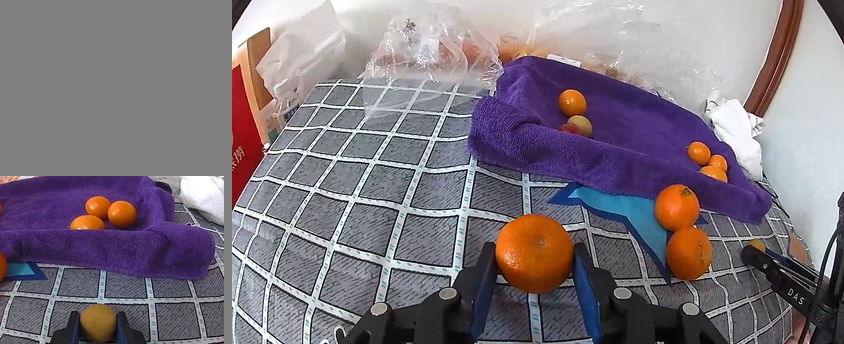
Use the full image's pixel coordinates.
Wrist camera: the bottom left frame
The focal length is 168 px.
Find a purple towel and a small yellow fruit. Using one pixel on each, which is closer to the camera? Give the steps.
Purple towel: at (66, 249), depth ≈ 15.7 cm
Small yellow fruit: at (99, 323), depth ≈ 10.6 cm
Depths: 10.6 < 15.7
Answer: small yellow fruit
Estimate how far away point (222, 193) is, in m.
0.18
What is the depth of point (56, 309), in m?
0.14
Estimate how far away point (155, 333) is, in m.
0.12
